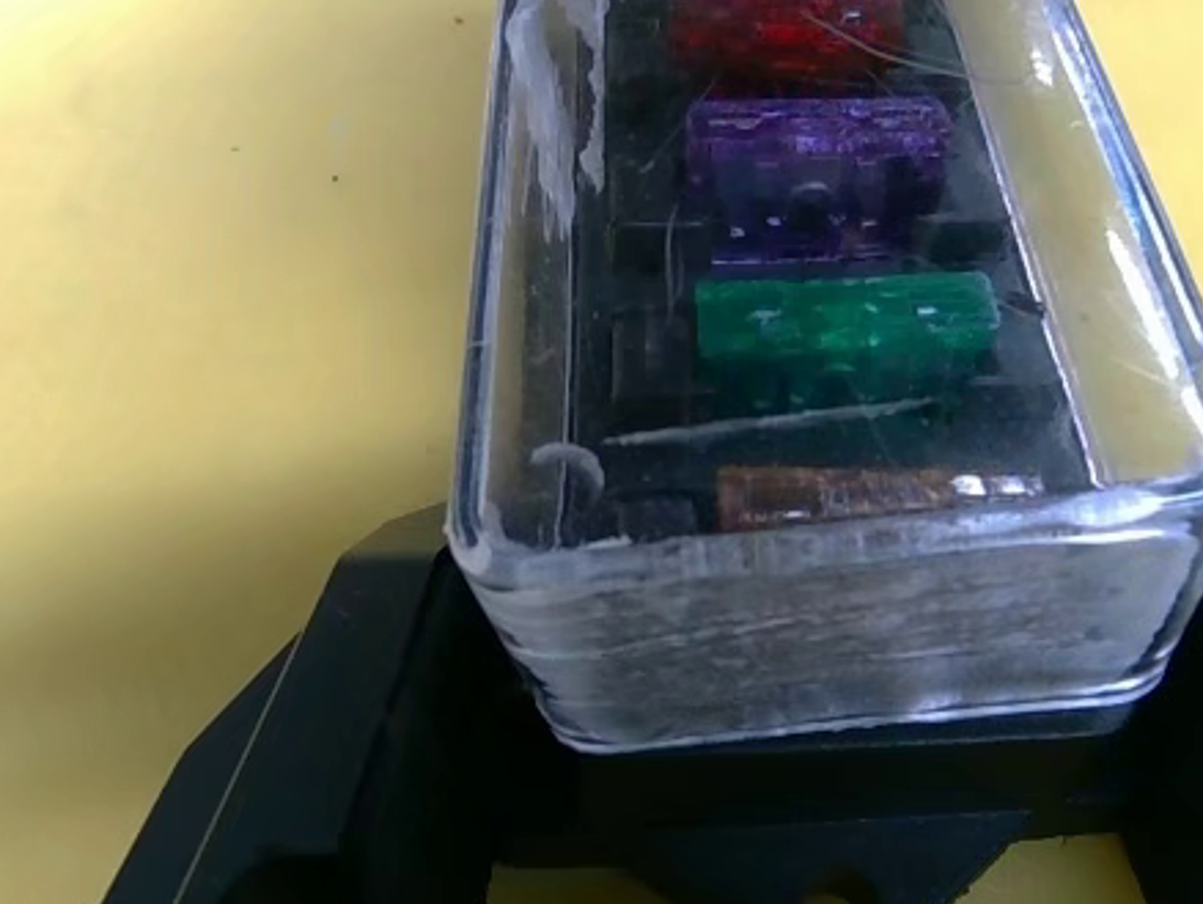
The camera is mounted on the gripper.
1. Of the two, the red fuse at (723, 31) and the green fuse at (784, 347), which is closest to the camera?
the green fuse
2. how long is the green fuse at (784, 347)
around 19 millimetres
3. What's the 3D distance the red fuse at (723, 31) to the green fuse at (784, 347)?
around 37 millimetres
